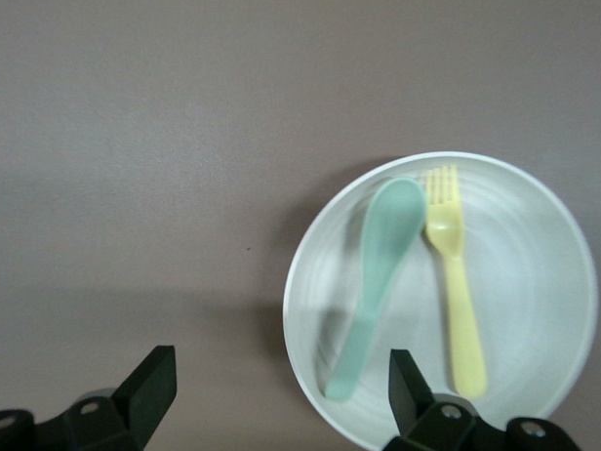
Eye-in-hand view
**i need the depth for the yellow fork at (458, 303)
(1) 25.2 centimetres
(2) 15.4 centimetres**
(1)

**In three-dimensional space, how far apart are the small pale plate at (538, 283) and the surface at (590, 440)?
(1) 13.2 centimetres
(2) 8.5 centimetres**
(1)

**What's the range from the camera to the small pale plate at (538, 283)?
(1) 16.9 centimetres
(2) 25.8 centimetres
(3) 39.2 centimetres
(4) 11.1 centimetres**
(2)

